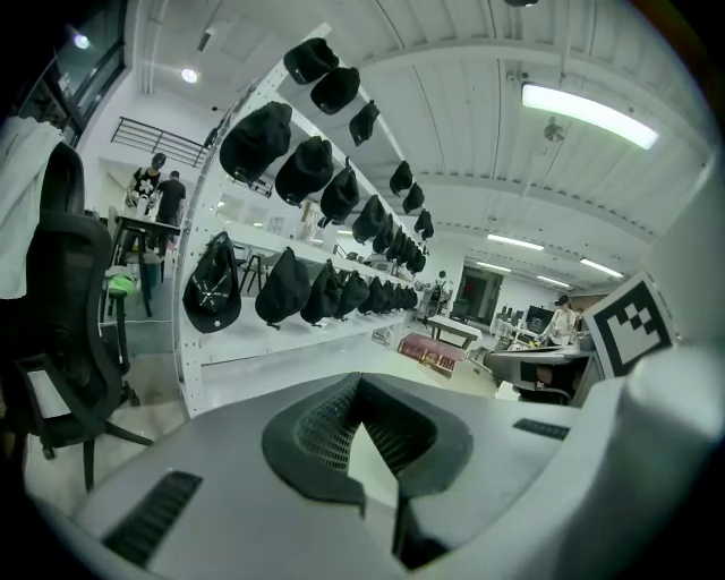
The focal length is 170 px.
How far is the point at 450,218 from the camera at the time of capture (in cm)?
358.1

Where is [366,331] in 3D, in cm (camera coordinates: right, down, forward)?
(4.4, 30.4, 117.7)

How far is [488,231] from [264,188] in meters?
7.42

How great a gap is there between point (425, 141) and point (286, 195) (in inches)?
90.94

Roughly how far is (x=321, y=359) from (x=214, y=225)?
1.32 metres

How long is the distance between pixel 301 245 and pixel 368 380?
0.56 m

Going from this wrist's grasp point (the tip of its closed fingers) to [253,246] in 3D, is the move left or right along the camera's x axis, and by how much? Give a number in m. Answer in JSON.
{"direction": "left", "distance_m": 0.315}

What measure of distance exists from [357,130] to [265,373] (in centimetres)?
145.3

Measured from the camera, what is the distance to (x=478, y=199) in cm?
250.9

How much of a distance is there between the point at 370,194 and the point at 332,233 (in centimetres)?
339.9

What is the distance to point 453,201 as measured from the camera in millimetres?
2859

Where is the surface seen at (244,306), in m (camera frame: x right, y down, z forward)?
(-0.579, 0.092, 0.757)

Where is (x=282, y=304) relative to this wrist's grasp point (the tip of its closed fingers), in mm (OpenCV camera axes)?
(-234, -6, 364)

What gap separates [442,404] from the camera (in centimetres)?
6.6

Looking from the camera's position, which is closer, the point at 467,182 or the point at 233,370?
the point at 233,370

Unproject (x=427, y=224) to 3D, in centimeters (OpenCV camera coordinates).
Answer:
(69.0, -64.8, 162.5)

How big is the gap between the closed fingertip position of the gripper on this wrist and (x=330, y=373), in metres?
1.32

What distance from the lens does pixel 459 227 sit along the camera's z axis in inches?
149.11

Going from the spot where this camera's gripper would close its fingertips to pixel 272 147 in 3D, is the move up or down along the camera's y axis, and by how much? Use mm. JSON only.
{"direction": "up", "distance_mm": 382}

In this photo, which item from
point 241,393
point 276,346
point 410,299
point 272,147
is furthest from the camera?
point 410,299

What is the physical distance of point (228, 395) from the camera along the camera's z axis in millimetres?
694

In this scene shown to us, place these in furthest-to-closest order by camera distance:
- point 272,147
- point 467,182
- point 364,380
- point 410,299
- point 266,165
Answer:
point 467,182 > point 410,299 > point 266,165 > point 272,147 > point 364,380

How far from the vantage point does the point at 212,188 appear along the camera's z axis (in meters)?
0.29

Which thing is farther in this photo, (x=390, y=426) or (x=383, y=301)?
(x=383, y=301)

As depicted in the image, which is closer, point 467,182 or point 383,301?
point 383,301

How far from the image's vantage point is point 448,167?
6.812 ft

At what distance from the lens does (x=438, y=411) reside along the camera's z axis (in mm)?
61
